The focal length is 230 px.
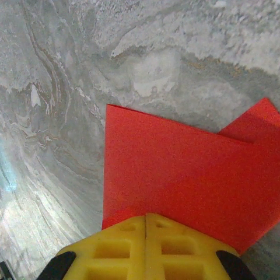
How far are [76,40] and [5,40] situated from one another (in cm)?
14.7

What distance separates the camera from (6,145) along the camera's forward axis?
289 millimetres

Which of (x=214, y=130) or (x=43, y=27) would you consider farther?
(x=43, y=27)

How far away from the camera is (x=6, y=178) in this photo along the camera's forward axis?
1.058ft

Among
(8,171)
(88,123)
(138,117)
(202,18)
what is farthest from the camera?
(8,171)

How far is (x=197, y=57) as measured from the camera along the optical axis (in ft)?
0.23

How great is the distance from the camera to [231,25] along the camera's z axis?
0.06 meters

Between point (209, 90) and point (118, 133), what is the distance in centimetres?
4.8

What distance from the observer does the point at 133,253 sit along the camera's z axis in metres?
0.06

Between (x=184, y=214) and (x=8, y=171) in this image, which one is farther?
(x=8, y=171)

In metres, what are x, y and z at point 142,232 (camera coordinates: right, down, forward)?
(0.001, 0.031, 0.075)

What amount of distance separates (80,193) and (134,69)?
0.300ft

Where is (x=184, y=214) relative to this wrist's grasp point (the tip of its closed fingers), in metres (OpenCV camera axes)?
(0.013, -0.009, -0.014)

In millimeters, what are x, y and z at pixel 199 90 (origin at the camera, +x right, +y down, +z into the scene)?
(18, -15, 70)

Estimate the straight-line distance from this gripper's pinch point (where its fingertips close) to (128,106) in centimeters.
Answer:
5.0

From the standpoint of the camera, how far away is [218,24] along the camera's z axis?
6.2cm

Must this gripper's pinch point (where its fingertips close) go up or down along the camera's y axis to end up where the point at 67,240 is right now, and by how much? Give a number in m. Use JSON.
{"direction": "down", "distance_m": 0.043}

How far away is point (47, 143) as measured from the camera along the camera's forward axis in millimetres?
177

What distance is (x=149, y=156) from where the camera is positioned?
8.9cm

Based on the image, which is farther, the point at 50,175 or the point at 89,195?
the point at 50,175

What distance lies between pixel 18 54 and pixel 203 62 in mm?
189

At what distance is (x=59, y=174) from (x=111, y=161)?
7.5cm

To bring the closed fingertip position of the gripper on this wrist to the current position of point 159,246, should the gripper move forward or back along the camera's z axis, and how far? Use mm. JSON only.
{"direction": "back", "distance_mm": 26}

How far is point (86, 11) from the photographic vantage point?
0.361ft

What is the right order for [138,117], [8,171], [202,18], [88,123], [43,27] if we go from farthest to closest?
[8,171] > [43,27] > [88,123] > [138,117] > [202,18]

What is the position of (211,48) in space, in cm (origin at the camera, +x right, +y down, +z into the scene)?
(2.1, -2.6, 6.5)
